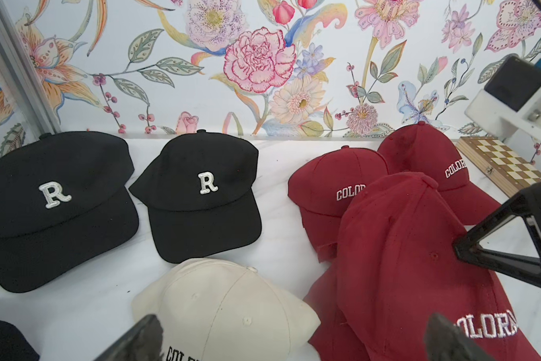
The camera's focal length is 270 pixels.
Which side of the gripper, from the camera's view, would a correct description put the black cap located at 58,211 on, right or left?
A) left
B) right
A) left
If the gripper and the black cap located at 58,211 were listed in the camera's left-to-right order, would the black cap located at 58,211 come last?
A) no
B) yes
A) no
To separate the dark red cap located at 323,186 from the gripper, is it good advice to move the dark red cap located at 323,186 toward the camera image's left?
A) yes
B) no
B) no
